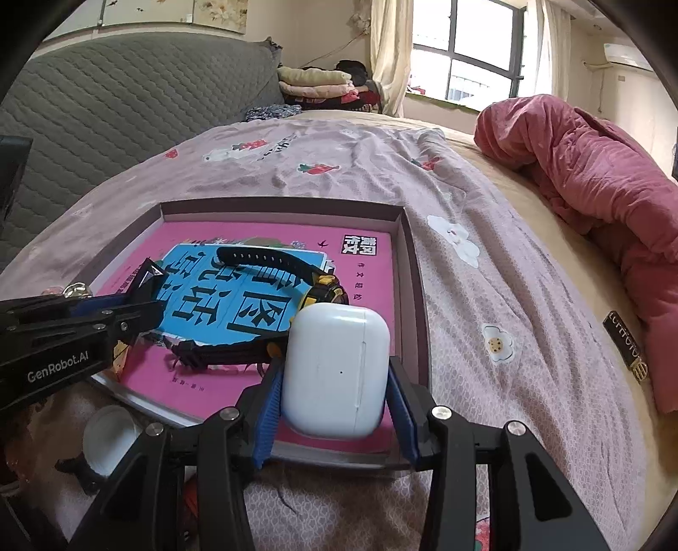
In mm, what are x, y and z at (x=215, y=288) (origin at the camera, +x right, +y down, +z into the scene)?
(-96, -6, 190)

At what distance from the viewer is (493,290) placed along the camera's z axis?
0.211 metres

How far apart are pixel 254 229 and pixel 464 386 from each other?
0.785 ft

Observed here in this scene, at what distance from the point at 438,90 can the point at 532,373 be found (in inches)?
140.83

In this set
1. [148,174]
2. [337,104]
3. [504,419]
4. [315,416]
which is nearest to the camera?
[315,416]

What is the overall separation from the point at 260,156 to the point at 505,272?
49.7 centimetres

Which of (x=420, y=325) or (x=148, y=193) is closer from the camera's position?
(x=420, y=325)

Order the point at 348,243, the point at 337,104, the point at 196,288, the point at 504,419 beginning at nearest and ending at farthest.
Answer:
the point at 504,419 < the point at 196,288 < the point at 348,243 < the point at 337,104

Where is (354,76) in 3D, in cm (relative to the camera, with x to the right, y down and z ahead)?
(15.5, -193.4, 167.0)

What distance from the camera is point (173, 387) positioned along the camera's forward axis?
0.128 metres

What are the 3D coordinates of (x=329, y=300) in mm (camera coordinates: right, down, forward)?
(-4, 2, 132)

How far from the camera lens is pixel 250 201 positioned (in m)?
0.258

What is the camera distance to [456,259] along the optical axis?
224 mm

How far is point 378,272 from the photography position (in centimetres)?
21.0

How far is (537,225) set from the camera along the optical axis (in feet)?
1.187

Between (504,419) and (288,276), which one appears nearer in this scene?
(504,419)

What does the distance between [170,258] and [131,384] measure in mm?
142

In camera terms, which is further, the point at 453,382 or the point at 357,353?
the point at 453,382

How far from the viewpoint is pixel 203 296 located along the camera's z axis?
184 mm

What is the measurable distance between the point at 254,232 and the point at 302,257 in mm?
70

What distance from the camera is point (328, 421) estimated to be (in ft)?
0.297

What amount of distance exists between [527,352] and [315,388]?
0.171 metres

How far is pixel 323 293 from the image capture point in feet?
0.437
